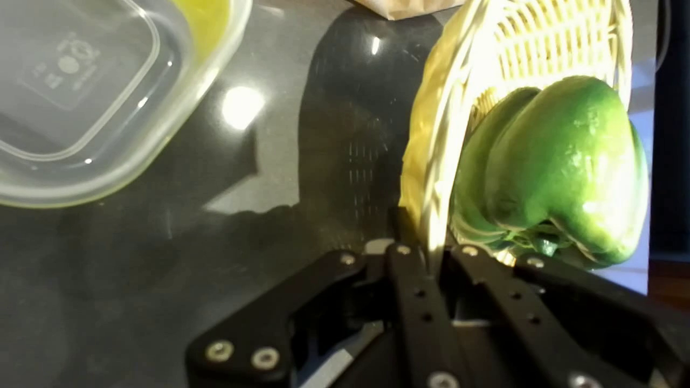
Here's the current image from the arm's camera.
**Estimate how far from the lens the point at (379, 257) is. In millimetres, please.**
127

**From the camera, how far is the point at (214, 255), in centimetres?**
19.6

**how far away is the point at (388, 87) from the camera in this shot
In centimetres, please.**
26.7

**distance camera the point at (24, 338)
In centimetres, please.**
15.5

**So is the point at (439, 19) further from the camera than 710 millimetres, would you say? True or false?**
false

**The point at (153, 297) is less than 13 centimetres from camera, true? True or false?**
false

